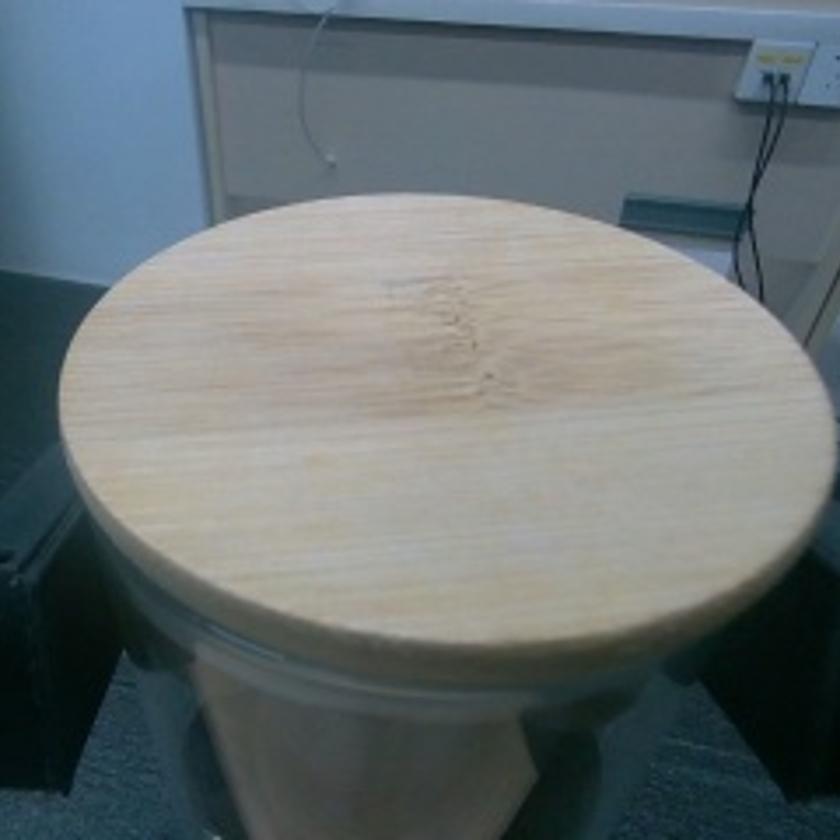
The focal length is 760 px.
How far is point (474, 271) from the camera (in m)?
0.09
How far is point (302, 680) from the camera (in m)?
0.06
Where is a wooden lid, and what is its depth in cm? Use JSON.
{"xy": [453, 428], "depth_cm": 6.8}
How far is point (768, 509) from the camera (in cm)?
6.2
